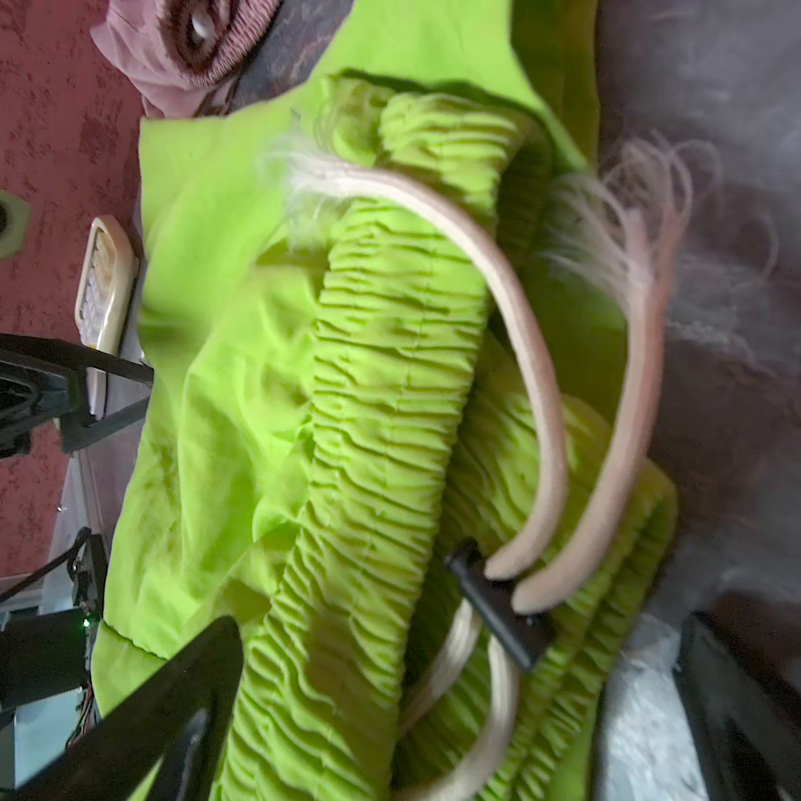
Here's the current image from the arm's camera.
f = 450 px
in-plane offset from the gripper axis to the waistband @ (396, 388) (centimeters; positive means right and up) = -1, 4
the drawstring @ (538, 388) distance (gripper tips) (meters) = 0.05
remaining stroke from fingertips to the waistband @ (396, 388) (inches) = 1
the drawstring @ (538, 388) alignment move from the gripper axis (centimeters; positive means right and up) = 2, 5
